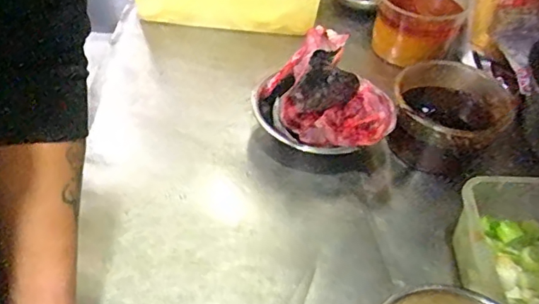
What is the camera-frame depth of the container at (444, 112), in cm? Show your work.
Edge pixels: (397, 119), (514, 119)
Physical span across the line of sight ≈ 15.0 cm
Apparent span = 514 − 397 = 117 px
Focal length ≈ 520 px
Distance = focal length × physical span ÷ apparent span = 520 × 15.0 ÷ 117 = 66.7 cm
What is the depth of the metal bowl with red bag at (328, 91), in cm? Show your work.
Edge pixels: (306, 34), (381, 140)
Physical span across the line of sight ≈ 16.1 cm
Apparent span = √((381 − 306)² + (140 − 34)²) = 130 px
Distance = focal length × physical span ÷ apparent span = 520 × 16.1 ÷ 130 = 64.4 cm
